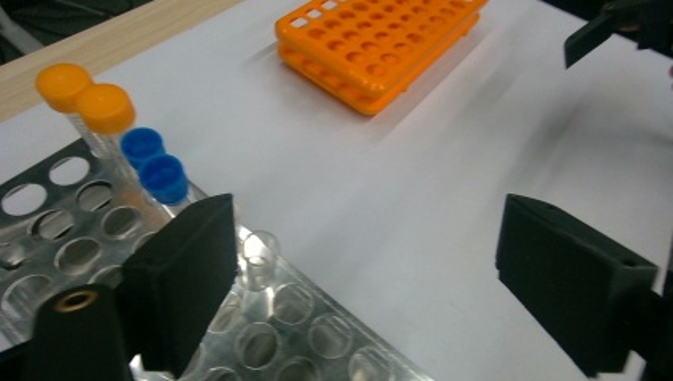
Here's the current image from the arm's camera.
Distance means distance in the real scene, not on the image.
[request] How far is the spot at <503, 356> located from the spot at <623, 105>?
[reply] approximately 0.34 m
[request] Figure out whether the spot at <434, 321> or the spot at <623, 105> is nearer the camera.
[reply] the spot at <434, 321>
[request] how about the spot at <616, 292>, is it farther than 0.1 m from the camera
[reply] no
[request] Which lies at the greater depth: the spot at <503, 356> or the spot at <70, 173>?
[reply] the spot at <503, 356>
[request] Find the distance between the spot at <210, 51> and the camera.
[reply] approximately 0.35 m
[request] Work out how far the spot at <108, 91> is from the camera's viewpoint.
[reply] approximately 0.15 m
